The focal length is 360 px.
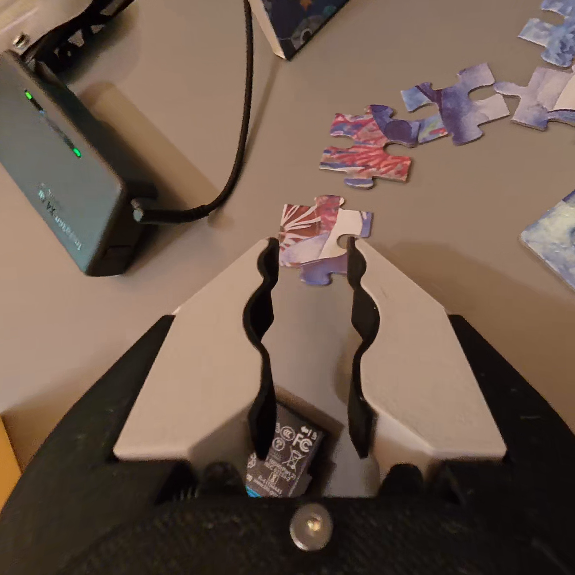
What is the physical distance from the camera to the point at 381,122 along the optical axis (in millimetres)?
185

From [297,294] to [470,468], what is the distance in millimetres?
126

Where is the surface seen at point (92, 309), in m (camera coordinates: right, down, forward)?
(-0.106, 0.012, 0.209)

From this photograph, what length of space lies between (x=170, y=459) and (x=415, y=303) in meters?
0.070

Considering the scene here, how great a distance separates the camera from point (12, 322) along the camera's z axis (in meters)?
0.220

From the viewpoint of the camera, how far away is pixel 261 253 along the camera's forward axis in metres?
0.123

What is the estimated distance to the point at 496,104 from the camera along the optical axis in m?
0.172

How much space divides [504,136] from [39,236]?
26.8cm

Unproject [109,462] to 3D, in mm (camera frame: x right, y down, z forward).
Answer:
(-30, 30, 65)

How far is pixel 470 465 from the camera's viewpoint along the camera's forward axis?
60mm

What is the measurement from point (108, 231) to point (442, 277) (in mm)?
161

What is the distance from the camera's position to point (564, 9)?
0.173 metres

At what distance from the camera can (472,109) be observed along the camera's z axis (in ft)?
0.573

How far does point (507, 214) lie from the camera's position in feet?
0.528

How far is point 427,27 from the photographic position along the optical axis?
0.631 ft

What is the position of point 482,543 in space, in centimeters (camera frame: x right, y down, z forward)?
(2.7, 3.5, 4.7)
